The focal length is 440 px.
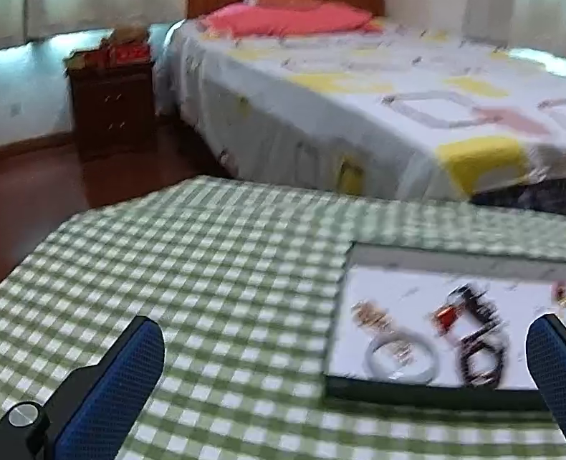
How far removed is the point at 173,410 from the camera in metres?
0.353

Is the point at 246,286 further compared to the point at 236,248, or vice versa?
the point at 236,248

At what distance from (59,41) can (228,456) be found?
242.8cm

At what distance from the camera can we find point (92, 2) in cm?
198.9

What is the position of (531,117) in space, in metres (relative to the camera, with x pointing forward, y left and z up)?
(0.932, -0.602, 0.273)

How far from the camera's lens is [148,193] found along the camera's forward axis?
1.818 meters

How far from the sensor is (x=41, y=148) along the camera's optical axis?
229.3 centimetres

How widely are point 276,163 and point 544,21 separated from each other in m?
1.475

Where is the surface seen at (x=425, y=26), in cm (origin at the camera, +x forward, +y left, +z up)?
(246.8, -87.5, 127.9)

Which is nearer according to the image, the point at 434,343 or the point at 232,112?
the point at 434,343

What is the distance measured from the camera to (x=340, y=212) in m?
0.642

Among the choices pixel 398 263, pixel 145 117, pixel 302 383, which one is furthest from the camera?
pixel 145 117

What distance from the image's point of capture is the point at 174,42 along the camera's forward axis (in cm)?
211.2

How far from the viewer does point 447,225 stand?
623mm

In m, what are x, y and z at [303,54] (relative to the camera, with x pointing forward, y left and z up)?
(1.529, -0.063, 0.641)

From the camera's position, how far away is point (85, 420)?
0.079 m

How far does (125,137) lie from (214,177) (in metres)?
0.605

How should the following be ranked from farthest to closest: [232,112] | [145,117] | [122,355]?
[145,117] > [232,112] > [122,355]

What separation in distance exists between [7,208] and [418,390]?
6.374 feet

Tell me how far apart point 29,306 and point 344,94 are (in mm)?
764

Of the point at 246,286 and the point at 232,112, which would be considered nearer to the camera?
the point at 246,286

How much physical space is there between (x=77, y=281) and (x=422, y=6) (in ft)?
8.793

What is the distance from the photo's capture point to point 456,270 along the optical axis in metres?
0.498
